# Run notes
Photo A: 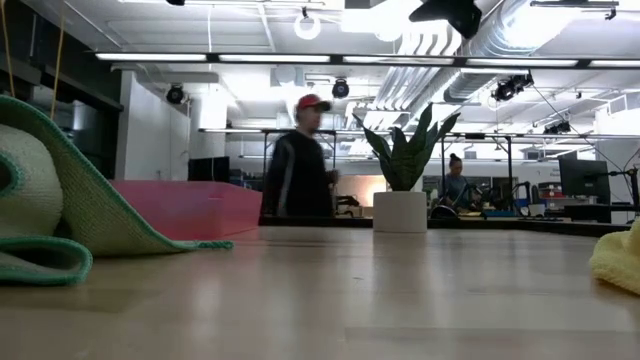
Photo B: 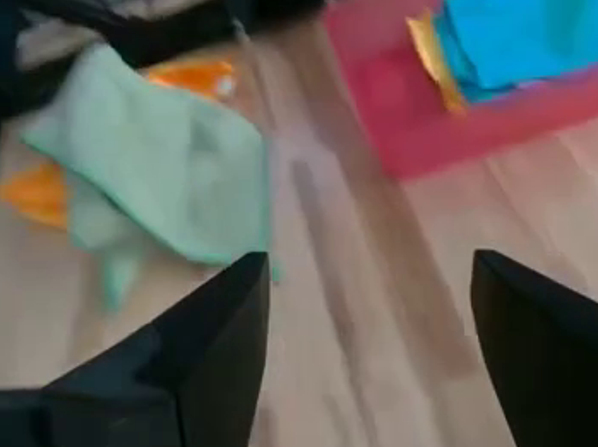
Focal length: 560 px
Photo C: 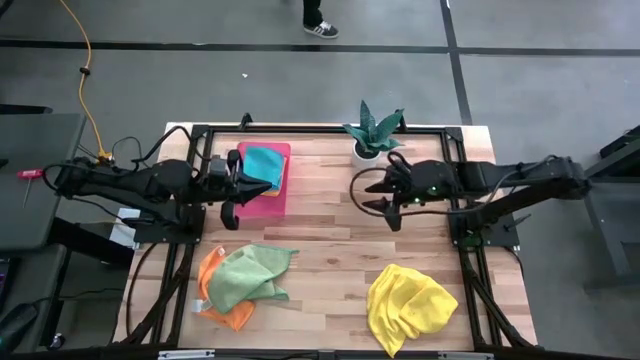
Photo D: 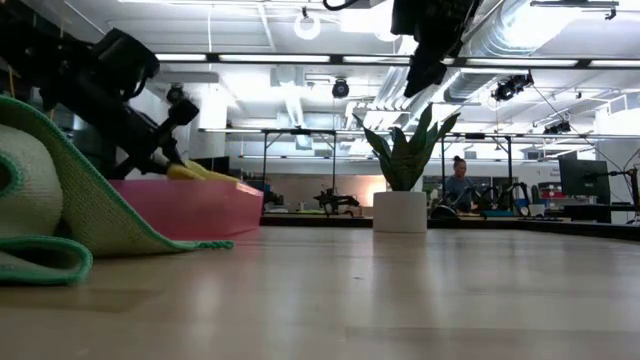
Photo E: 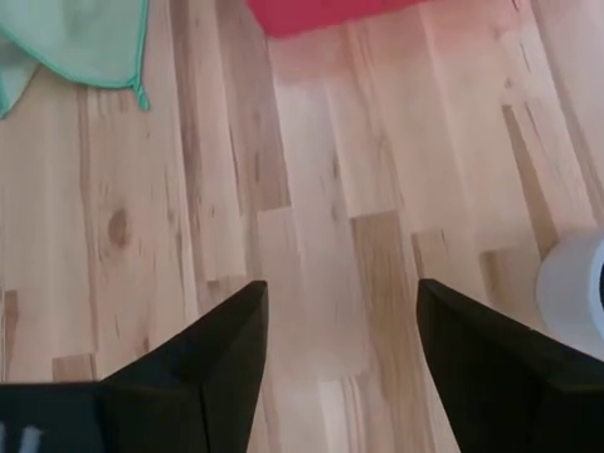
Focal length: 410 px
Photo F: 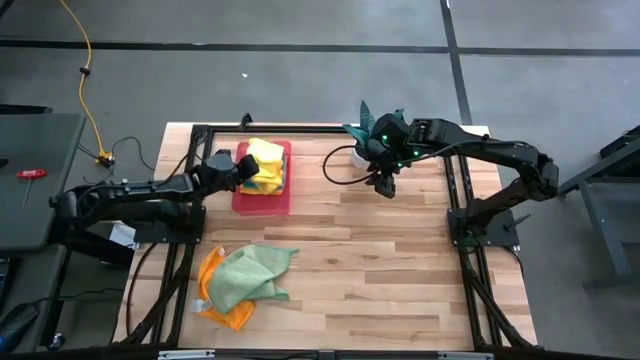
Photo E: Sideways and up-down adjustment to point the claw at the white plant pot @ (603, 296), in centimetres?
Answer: 15.7 to the right, 6.2 down
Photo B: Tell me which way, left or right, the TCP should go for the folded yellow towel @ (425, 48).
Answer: right
